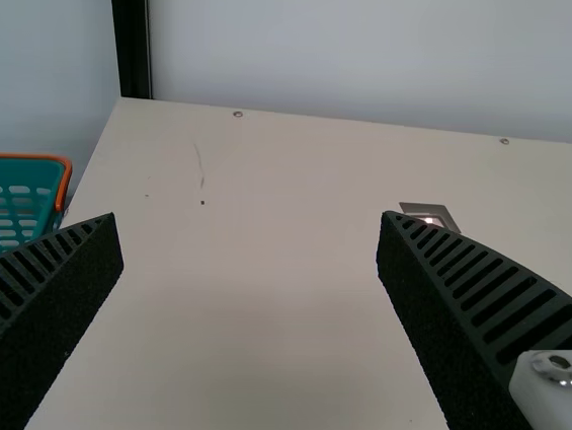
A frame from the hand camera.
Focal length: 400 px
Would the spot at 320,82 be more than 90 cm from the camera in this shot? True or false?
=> false
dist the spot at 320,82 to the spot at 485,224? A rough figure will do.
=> Somewhere around 32 cm.
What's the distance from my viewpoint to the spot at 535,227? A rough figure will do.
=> About 49 cm.
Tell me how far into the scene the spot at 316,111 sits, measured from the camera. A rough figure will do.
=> It's about 65 cm away.
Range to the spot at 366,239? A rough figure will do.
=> That's 42 cm.
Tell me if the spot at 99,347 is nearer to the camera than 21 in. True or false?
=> true
